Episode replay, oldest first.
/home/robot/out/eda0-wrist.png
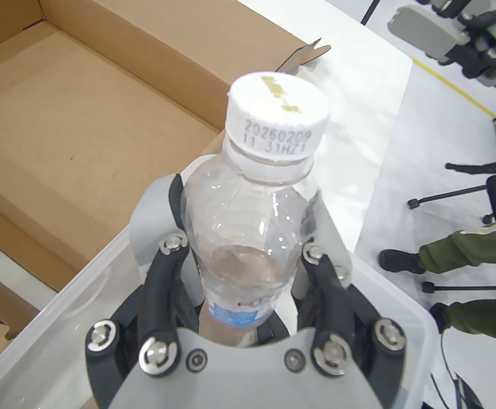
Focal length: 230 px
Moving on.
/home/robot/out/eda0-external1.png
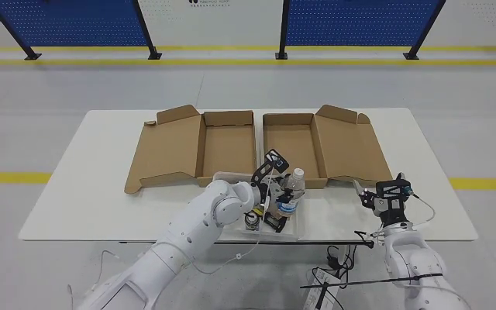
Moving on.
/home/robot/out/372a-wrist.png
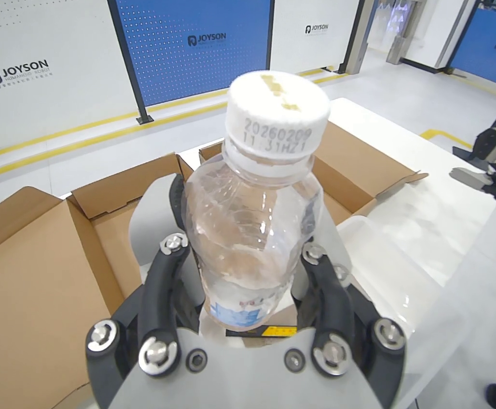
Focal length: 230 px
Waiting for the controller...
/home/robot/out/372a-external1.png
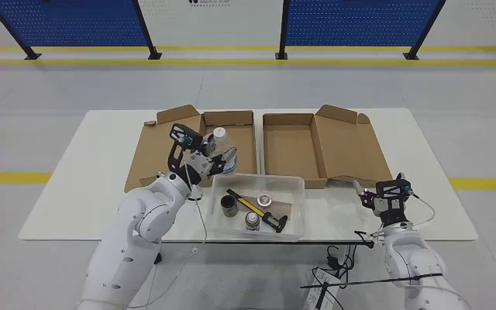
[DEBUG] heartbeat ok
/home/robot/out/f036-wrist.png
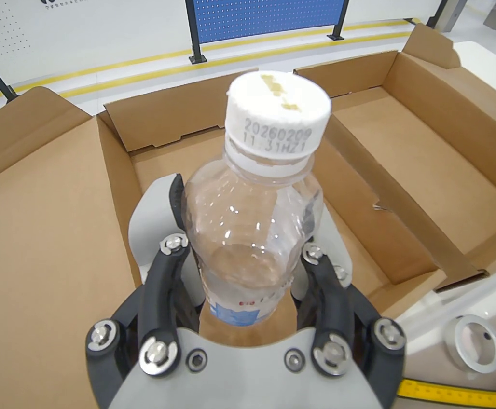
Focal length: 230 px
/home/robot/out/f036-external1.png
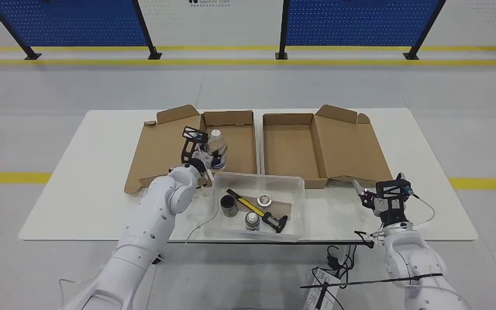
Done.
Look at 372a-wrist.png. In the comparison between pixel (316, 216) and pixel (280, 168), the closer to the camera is pixel (280, 168).
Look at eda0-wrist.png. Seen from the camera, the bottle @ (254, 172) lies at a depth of 83 mm.
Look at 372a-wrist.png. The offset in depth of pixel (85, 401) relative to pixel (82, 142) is -1678 mm.
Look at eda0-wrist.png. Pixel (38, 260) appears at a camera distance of 157 mm.
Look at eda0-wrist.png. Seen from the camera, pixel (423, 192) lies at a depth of 1361 mm.
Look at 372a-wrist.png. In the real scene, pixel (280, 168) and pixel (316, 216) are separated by 34 mm, point to point.
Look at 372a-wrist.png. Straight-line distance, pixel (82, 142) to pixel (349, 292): 2434 mm.
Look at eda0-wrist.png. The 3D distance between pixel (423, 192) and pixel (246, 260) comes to 1668 mm.
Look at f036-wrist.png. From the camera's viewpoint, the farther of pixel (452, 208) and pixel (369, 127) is pixel (369, 127).
